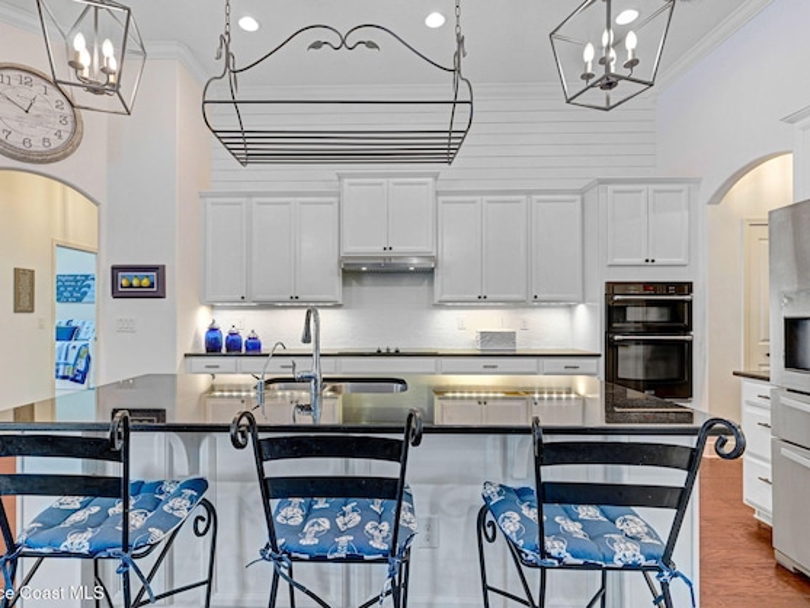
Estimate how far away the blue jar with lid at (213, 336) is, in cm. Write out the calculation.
Edge pixels: (213, 319), (213, 353)
Actual span ≈ 31.4 cm
Apparent span = 353 - 319 = 34 px
Focal length ≈ 510 px
Depth = focal length * actual span / apparent span = 510 * 31.4 / 34 = 471.0 cm
